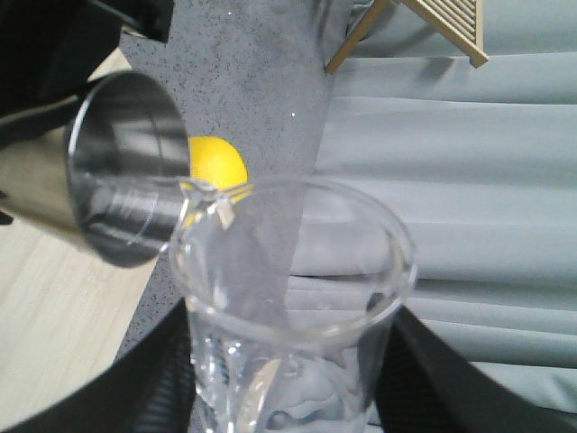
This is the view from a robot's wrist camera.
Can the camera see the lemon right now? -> yes
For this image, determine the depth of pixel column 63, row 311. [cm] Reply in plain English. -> Estimated at 25.7 cm.
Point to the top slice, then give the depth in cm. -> I can't find the top slice in this picture.
